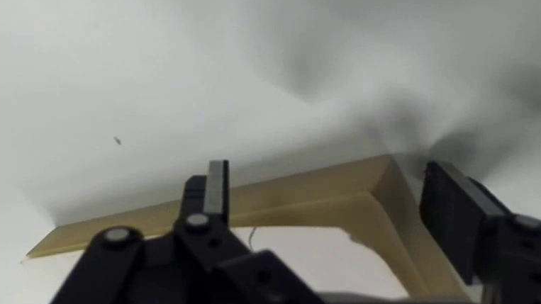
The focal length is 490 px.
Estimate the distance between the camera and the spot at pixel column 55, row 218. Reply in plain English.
Close to 302 mm.
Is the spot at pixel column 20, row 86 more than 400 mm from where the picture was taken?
No
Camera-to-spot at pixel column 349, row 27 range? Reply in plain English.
The spot at pixel column 349, row 27 sits about 153 mm away.
